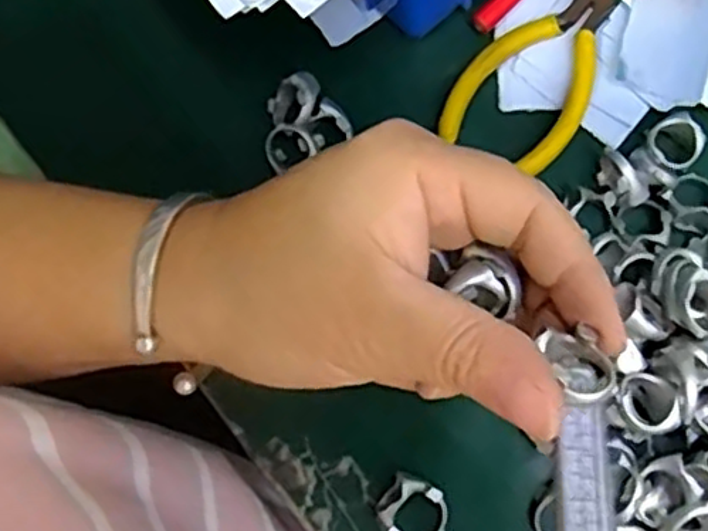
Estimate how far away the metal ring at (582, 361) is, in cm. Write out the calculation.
Edge pixels: (554, 328), (593, 405)
True size ≈ 2.1 cm
Size in the image = √((593 − 554)² + (405 − 328)²) = 86 px
Focal length ≈ 810 px
Distance from the camera = focal length × true size ÷ size in the image = 810 × 2.1 ÷ 86 = 19.8 cm
